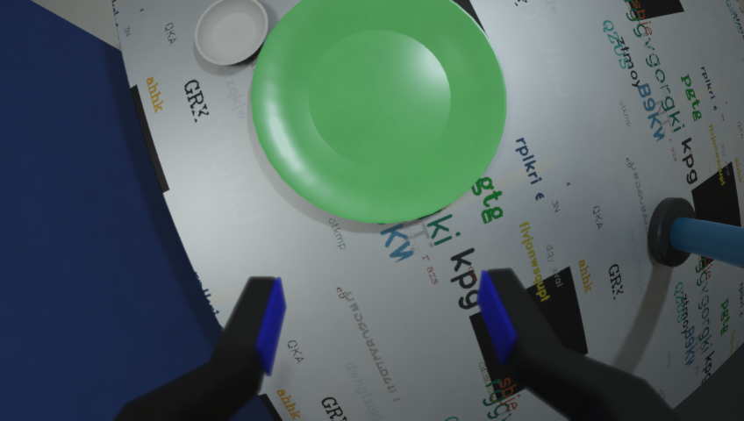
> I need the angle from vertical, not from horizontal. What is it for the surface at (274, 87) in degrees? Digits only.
64
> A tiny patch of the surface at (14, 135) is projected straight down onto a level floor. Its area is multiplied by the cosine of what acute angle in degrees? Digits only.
90
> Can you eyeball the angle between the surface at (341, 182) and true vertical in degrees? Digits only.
64
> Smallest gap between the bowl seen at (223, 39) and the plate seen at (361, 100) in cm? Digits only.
1.0
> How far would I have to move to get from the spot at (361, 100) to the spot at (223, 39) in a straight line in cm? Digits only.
15.7
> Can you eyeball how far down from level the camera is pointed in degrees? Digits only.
85
